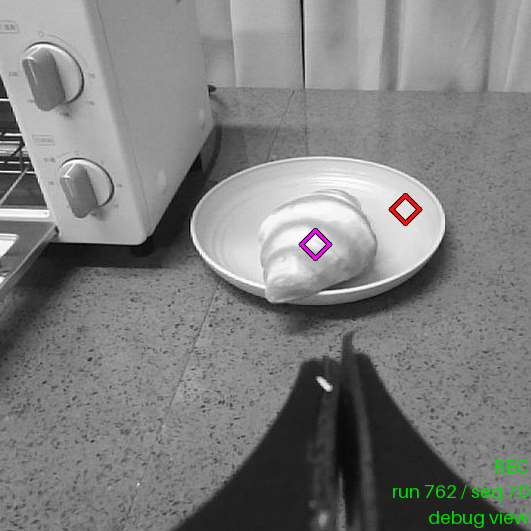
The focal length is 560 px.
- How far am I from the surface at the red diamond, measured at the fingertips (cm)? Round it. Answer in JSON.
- {"value_cm": 37}
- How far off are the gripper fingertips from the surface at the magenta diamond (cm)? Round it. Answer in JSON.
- {"value_cm": 24}
